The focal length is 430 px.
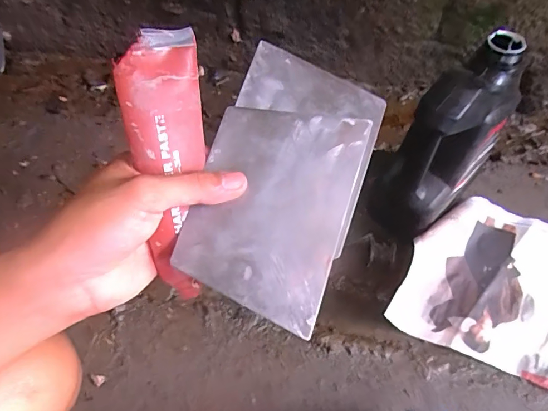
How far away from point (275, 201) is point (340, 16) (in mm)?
671

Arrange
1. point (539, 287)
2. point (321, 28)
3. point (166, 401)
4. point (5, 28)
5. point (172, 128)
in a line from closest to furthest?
point (172, 128) → point (166, 401) → point (539, 287) → point (321, 28) → point (5, 28)

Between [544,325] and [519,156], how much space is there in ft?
1.14

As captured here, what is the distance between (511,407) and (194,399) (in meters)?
0.41

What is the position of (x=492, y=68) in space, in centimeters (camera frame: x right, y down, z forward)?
(27.6, -17.3, 54.7)

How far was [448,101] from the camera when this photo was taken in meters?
0.50

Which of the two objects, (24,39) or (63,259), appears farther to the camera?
(24,39)

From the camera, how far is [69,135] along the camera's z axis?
85.9 centimetres

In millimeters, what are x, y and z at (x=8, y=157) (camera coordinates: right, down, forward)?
(-503, -91, 816)

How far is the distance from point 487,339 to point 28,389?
1.856ft

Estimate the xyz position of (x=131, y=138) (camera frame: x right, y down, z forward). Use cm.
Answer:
(-8.6, -4.1, 26.1)

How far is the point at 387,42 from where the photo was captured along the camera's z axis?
2.839 ft

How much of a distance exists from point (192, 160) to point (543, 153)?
799 mm

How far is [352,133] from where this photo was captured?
286 mm

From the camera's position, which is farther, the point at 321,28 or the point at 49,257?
the point at 321,28

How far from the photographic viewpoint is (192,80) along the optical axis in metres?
0.27

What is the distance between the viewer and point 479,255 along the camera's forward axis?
679 millimetres

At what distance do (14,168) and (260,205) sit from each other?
2.340 feet

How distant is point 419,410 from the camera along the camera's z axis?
56.5cm

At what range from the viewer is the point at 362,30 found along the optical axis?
2.789 feet

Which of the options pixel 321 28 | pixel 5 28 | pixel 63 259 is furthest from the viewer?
pixel 5 28

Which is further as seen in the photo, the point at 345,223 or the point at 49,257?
the point at 345,223

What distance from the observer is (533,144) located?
848mm
